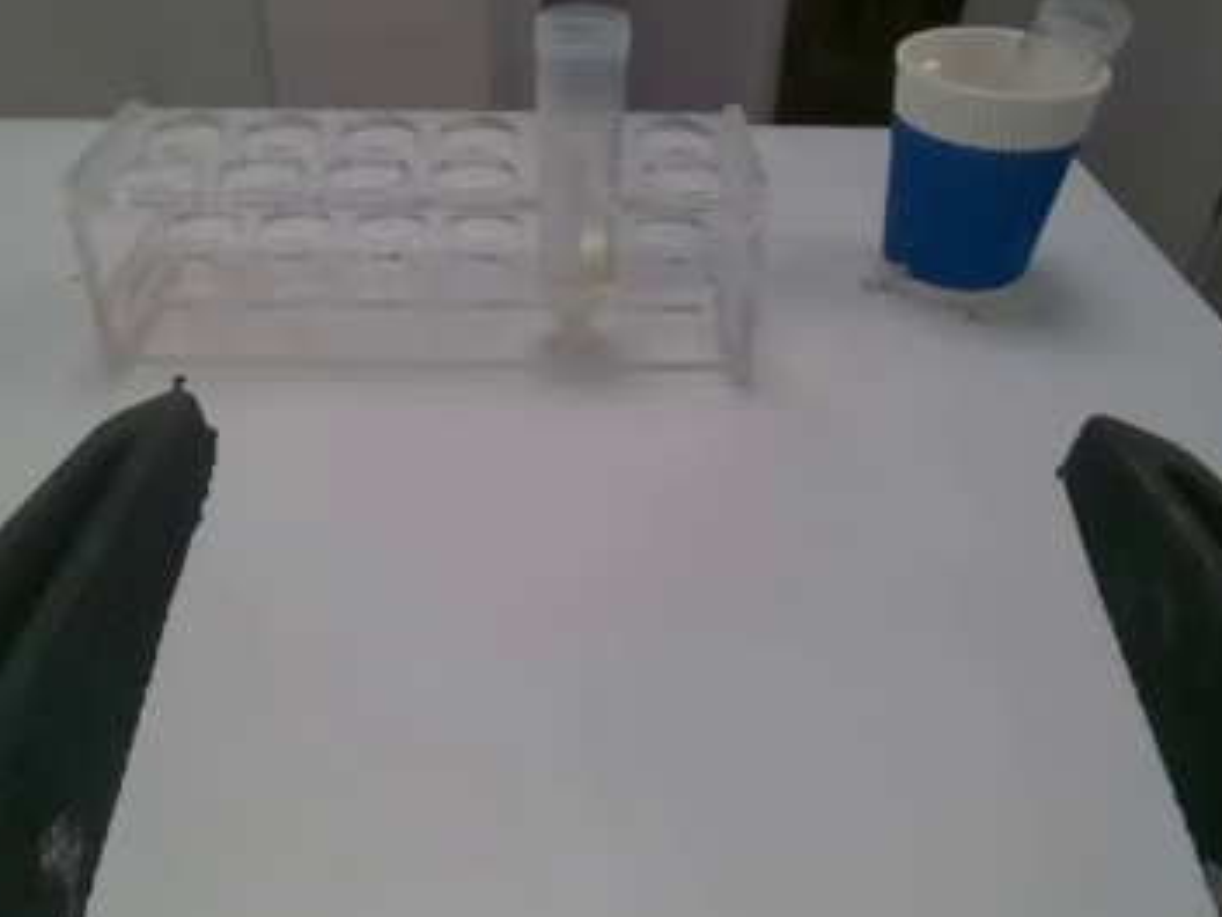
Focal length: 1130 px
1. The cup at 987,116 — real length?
Around 10.6cm long.
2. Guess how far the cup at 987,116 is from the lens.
40.2cm or so.
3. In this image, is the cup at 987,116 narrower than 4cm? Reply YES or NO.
NO
